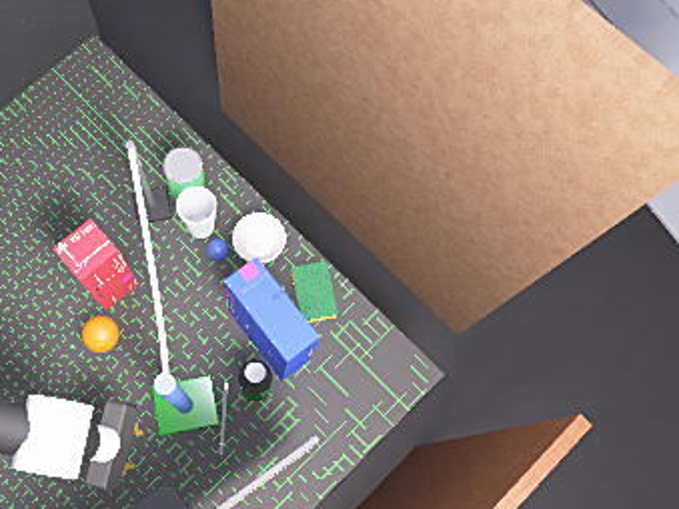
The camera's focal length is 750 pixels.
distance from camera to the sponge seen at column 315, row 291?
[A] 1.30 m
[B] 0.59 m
A
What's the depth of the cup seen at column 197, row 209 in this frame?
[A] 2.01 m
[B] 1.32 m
B
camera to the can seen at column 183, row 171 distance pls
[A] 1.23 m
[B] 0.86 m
A
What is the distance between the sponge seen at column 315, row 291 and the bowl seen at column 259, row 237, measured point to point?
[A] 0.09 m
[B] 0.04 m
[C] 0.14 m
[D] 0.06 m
C
